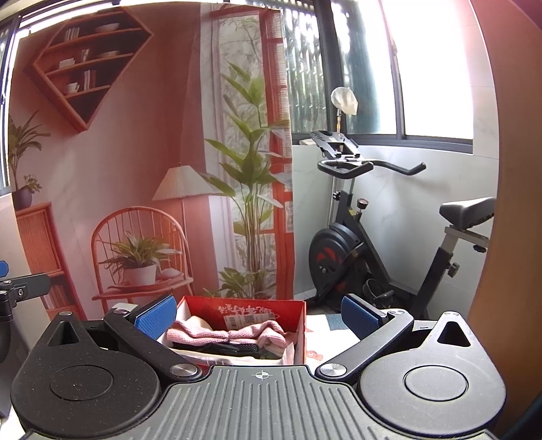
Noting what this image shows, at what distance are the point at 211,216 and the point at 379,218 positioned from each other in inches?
37.37

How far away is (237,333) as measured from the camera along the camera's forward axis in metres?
0.527

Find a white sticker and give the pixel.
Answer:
(249,318)

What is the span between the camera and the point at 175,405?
0.146ft

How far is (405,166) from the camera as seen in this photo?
1.100 m

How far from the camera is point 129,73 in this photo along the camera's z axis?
725mm

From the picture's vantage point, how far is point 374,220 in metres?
1.391

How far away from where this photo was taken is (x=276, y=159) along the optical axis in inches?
42.12

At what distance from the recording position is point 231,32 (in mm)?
820

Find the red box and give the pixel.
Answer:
(300, 335)

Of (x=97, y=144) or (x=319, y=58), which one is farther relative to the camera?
(x=319, y=58)

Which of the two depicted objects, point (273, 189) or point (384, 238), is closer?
point (273, 189)

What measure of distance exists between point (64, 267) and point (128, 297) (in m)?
0.321

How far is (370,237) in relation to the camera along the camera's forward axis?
144.1cm

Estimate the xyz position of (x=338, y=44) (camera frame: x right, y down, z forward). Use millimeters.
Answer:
(596, -1428, 1411)

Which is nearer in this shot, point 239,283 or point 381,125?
point 239,283

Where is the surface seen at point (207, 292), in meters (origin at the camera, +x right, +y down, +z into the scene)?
(-0.233, 0.255, 1.124)

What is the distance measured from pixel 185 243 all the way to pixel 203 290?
0.242 metres

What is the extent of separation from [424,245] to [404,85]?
3.022ft
